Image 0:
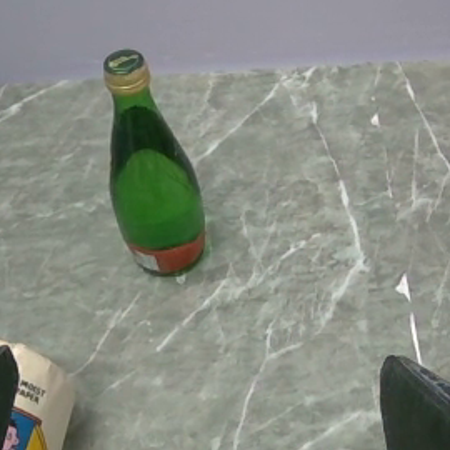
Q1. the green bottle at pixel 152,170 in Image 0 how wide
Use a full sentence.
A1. The green bottle at pixel 152,170 in Image 0 is roughly 52 millimetres across.

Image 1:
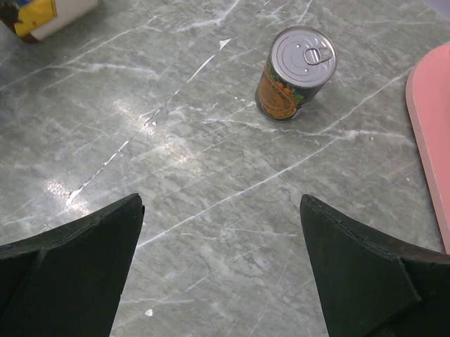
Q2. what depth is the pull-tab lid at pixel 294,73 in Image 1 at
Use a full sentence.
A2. From where the picture was taken, the pull-tab lid at pixel 294,73 in Image 1 is about 295 millimetres away.

